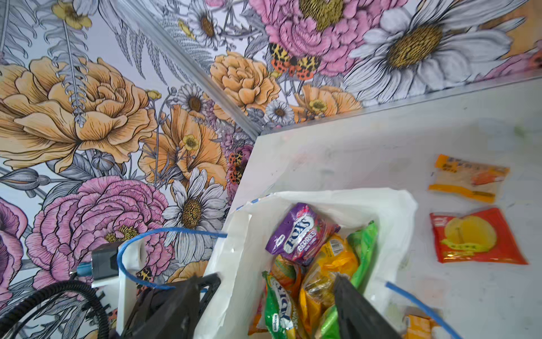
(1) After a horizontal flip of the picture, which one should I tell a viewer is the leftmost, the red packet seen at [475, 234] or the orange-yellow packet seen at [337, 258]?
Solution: the red packet
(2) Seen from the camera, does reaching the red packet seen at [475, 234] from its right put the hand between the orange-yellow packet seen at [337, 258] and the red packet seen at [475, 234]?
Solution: no
